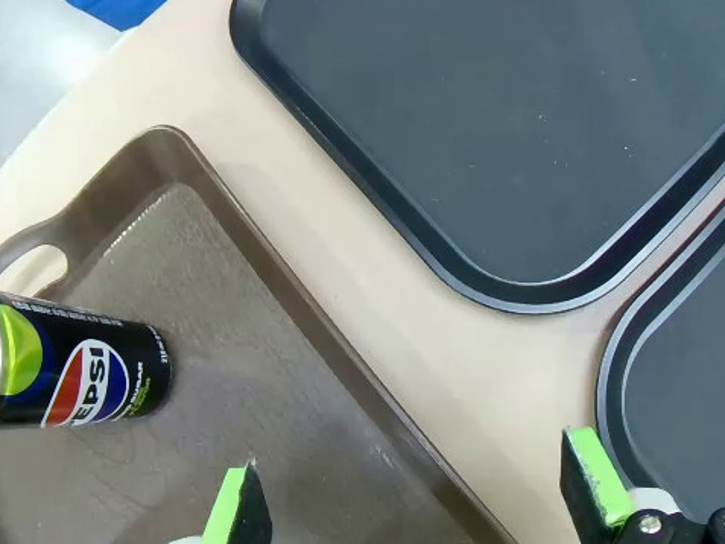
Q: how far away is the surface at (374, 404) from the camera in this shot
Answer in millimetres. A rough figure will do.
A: Approximately 238mm.
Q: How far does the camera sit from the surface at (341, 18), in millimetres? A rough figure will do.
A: Approximately 276mm.
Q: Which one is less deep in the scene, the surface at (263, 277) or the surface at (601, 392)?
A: The surface at (601, 392).
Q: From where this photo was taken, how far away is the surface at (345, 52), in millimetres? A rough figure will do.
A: Approximately 272mm.
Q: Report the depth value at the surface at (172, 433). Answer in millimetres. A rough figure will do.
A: Approximately 257mm.
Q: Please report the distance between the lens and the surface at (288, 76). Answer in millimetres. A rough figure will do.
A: Approximately 276mm.
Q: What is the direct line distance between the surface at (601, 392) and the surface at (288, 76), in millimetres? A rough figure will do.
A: Approximately 217mm.
